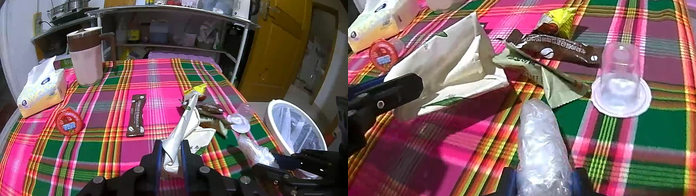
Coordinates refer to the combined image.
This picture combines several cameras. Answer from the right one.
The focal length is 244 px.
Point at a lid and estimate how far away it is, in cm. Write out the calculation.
Pixel: (620, 81)
Endpoints: (617, 117), (628, 43)
Size in the image = sqrt((628 - 617)**2 + (117 - 43)**2) = 75 px
Real size ~ 5.3 cm
Depth = focal length * real size / size in the image = 244 * 5.3 / 75 = 17.2 cm
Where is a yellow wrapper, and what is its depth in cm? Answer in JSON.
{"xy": [563, 18], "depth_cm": 21.6}
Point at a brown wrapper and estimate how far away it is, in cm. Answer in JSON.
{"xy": [559, 46], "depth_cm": 21.3}
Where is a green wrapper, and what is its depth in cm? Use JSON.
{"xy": [555, 81], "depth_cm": 18.9}
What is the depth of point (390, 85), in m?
0.13
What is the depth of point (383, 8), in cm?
32.5
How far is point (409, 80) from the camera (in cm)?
14.6
